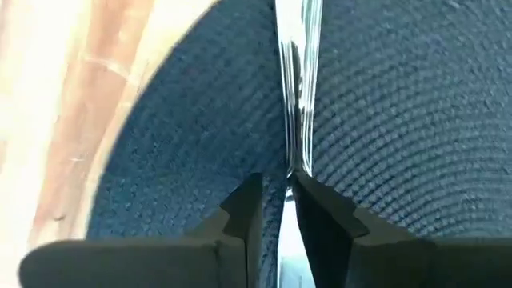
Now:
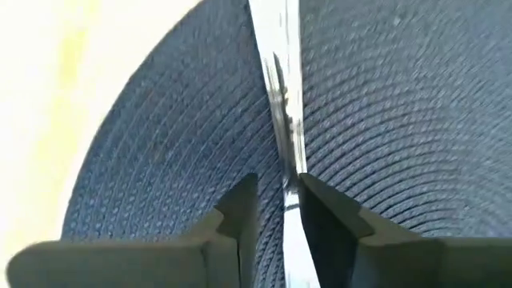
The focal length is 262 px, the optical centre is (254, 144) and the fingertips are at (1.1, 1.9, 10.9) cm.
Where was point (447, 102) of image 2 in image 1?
[500, 96]
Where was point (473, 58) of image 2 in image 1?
out of view
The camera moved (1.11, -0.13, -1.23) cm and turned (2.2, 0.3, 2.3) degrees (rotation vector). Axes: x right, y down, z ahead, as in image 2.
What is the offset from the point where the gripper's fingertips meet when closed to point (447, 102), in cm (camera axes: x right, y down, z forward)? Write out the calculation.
Match in image 1: (500, 96)
Lens distortion: small
Without the rotation = (500, 96) rotated by (-2.2, -0.3, -2.3) degrees = (494, 97)
Shift in x = 494 - 447 = 47 px
Pixels from centre = 494 - 254 = 240 px
Depth = (focal length * move right - pixels from centre * move ahead) / shift = (262 * 1.11 - 240 * (-1.23)) / 47 = (290.82 - (-295.2)) / 47 = 586.02 / 47 = 12.5 cm
Right of the camera ≈ 9.4 cm
Down from the camera ≈ -2.0 cm
From the fingertips = (right, down, depth) - fingertips = (9.4, -2.0, 12.5) - (1.1, 1.9, 10.9) = (8.3, -3.9, 1.6) cm
Is that point where the fingertips would close? no
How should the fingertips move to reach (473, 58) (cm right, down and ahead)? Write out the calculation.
Match in image 1: out of view, so can't triangulate
Depth by eye ≈ 12.4 cm
Right of the camera = (x - centre x) * depth / focal length = (473 - 254) * 12.4 / 262 = 10.4 cm
Down from the camera = (y - centre y) * depth / focal length = (58 - 144) * 12.4 / 262 = -4.1 cm
From the fingertips = (right, down, depth) - fingertips = (10.4, -4.1, 12.4) - (1.1, 1.9, 10.9) = (9.3, -6.0, 1.5) cm
Is that point where the fingertips would close? no
